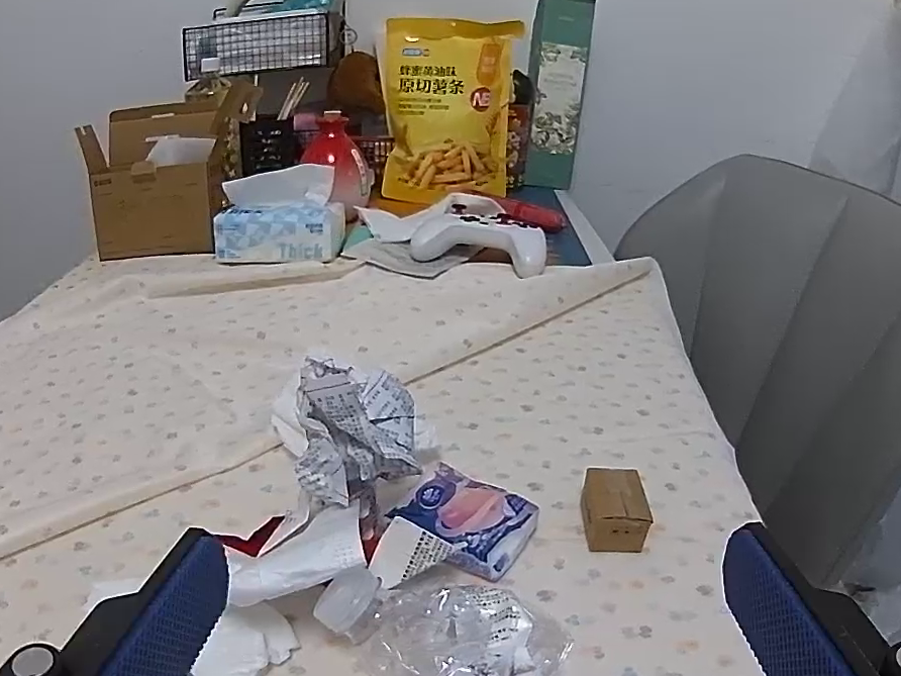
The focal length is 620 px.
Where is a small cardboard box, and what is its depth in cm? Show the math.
Pixel: (615, 510)
Endpoints: (581, 510), (651, 510)
Apparent size = 651 - 581 = 70 px
Actual size ≈ 3.9 cm
Depth = focal length × actual size / apparent size = 620 × 3.9 / 70 = 34.5 cm
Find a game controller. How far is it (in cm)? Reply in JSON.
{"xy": [486, 232], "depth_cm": 68.6}
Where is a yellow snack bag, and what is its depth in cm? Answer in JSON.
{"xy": [446, 116], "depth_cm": 86.1}
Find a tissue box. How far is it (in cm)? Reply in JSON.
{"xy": [275, 232], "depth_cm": 64.7}
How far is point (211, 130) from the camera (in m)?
0.65
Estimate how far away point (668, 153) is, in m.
1.09
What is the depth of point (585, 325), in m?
0.59
